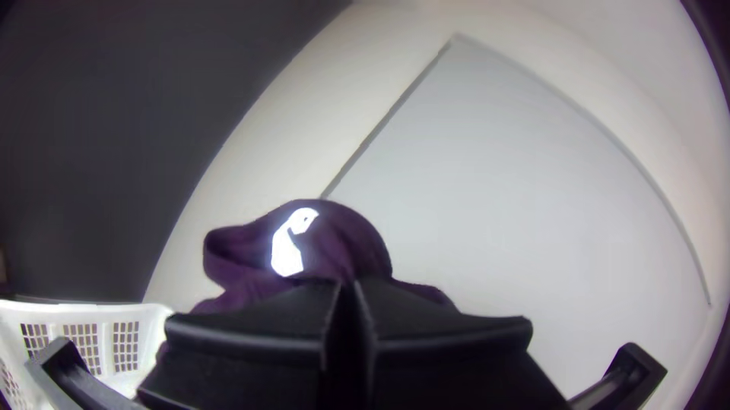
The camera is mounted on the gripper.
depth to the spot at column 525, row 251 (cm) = 57.4
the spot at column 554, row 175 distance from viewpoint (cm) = 57.0
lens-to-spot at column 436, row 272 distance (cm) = 65.0
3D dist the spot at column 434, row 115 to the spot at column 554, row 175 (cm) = 40.8
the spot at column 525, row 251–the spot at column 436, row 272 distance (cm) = 25.3
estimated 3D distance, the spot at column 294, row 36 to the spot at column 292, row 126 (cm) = 43.1
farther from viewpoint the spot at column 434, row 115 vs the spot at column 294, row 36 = spot at column 294, row 36
